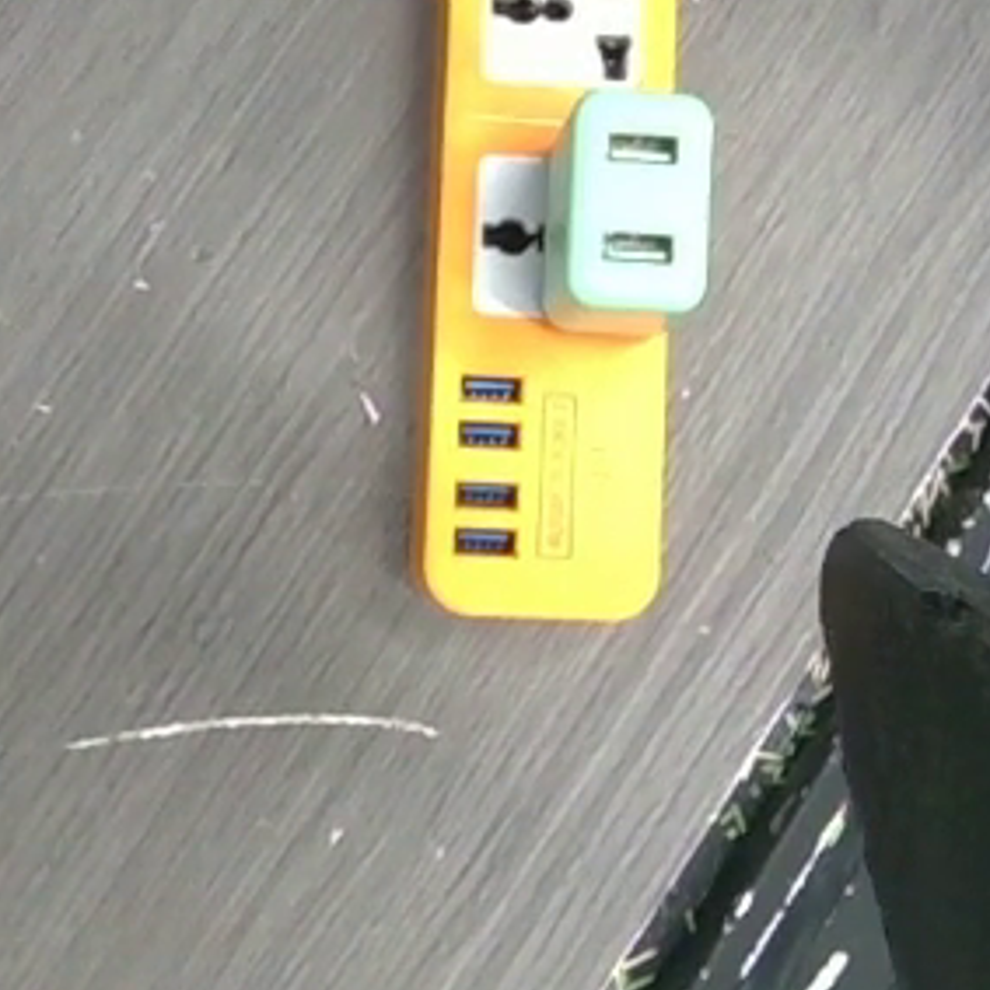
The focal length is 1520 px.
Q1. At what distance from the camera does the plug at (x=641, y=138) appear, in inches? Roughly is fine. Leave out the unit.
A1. 11

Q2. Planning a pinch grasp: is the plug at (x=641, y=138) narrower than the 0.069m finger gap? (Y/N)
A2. Y

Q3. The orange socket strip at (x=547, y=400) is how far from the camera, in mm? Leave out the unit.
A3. 310

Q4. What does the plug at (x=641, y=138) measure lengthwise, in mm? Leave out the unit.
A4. 43

